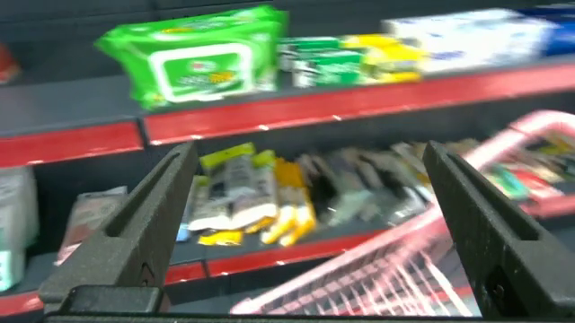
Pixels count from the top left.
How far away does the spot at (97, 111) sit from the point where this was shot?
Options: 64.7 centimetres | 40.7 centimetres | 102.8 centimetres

40.7 centimetres

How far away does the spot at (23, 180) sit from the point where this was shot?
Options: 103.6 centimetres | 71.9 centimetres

71.9 centimetres

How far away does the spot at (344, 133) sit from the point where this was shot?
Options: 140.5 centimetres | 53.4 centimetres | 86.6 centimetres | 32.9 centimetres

86.6 centimetres

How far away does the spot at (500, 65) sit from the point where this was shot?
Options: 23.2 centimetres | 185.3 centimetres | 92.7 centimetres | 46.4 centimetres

46.4 centimetres

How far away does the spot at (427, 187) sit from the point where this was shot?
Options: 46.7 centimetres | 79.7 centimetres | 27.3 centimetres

79.7 centimetres

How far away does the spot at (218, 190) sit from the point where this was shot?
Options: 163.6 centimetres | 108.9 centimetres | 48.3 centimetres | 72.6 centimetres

72.6 centimetres

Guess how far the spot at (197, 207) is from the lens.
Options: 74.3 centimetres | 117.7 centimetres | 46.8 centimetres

74.3 centimetres

